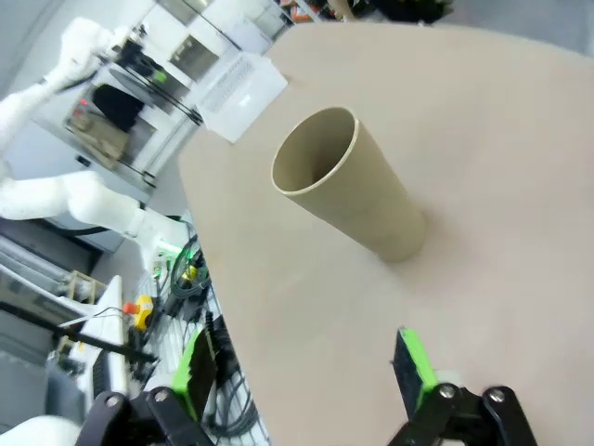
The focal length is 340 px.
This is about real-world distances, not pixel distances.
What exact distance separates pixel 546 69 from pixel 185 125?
4.102 metres

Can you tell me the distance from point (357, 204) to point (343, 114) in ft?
0.251

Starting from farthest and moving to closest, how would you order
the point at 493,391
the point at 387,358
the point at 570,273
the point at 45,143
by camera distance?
1. the point at 45,143
2. the point at 387,358
3. the point at 570,273
4. the point at 493,391

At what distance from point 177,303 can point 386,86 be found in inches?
28.60

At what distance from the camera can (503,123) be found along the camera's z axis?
32.3 centimetres

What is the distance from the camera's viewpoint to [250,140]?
0.707m

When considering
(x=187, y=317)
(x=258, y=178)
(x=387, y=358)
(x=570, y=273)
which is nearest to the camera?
(x=570, y=273)

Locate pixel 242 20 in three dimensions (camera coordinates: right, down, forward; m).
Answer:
(-0.672, -2.427, 3.306)

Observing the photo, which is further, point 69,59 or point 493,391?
point 69,59

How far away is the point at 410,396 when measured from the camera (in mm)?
105

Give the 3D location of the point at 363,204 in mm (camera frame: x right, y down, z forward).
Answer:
(49, -22, 262)

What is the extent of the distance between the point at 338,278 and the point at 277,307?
0.321 ft

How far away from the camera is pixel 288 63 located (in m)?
0.782

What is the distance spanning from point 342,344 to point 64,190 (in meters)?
0.793

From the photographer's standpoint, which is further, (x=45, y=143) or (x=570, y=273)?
(x=45, y=143)

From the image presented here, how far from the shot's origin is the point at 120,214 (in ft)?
2.713

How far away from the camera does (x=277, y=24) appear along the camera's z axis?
355.8cm

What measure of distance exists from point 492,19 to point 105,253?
5156 mm

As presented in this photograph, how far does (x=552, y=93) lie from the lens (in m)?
0.288

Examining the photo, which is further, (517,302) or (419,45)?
(419,45)

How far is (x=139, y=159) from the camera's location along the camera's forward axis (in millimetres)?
3815

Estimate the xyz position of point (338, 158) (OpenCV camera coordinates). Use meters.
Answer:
(0.035, -0.071, 0.317)

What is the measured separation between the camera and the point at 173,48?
127.78 inches
